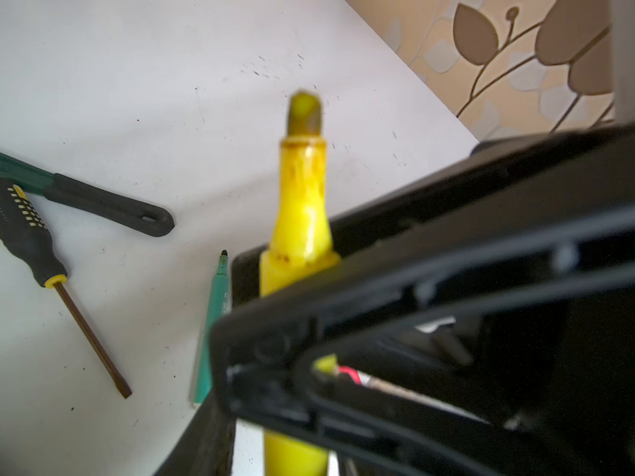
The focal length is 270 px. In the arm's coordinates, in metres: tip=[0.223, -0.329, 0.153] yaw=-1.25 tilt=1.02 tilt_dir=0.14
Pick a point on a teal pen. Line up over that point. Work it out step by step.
Teal pen: pixel (219, 288)
Where the gripper would land: (233, 399)
Gap right in the picture ≈ -0.022 m
Gap up in the picture ≈ 0.078 m
Picture right, in the arm's axes = (cos(yaw), sin(yaw)) = (cos(-1.25), sin(-1.25)) = (0.315, -0.949)
Picture up, in the arm's axes = (-sin(yaw), cos(yaw)) = (0.949, 0.315)
Move = gap right × picture right + gap up × picture up = -0.022 × (0.315, -0.949) + 0.078 × (0.949, 0.315) = (0.067, 0.045) m
Goal = tip + move = (0.223, -0.329) + (0.067, 0.045) = (0.290, -0.284) m
Length of the move = √(0.067² + 0.045²) = 0.081 m
Lined up already (within 0.02 m)? 0.081 ≥ 0.02, so no
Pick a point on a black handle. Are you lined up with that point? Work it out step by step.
Black handle: pixel (134, 214)
Where the gripper would land: (233, 399)
Gap right in the picture ≈ -0.102 m
Gap up in the picture ≈ 0.135 m
Picture right, in the arm's axes = (cos(yaw), sin(yaw)) = (cos(-1.25), sin(-1.25)) = (0.315, -0.949)
Picture up, in the arm's axes = (-sin(yaw), cos(yaw)) = (0.949, 0.315)
Move = gap right × picture right + gap up × picture up = -0.102 × (0.315, -0.949) + 0.135 × (0.949, 0.315) = (0.096, 0.139) m
Goal = tip + move = (0.223, -0.329) + (0.096, 0.139) = (0.319, -0.190) m
Length of the move = √(0.096² + 0.139²) = 0.169 m
Lined up (within 0.02 m)? 0.169 ≥ 0.02, so no
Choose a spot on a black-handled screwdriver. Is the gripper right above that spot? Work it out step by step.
Black-handled screwdriver: pixel (21, 229)
Where the gripper would land: (233, 399)
Gap right in the picture ≈ -0.170 m
Gap up in the picture ≈ 0.104 m
Picture right, in the arm's axes = (cos(yaw), sin(yaw)) = (cos(-1.25), sin(-1.25)) = (0.315, -0.949)
Picture up, in the arm's axes = (-sin(yaw), cos(yaw)) = (0.949, 0.315)
Move = gap right × picture right + gap up × picture up = -0.170 × (0.315, -0.949) + 0.104 × (0.949, 0.315) = (0.045, 0.194) m
Goal = tip + move = (0.223, -0.329) + (0.045, 0.194) = (0.268, -0.135) m
Length of the move = √(0.045² + 0.194²) = 0.199 m
Lined up (within 0.02 m)? 0.199 ≥ 0.02, so no
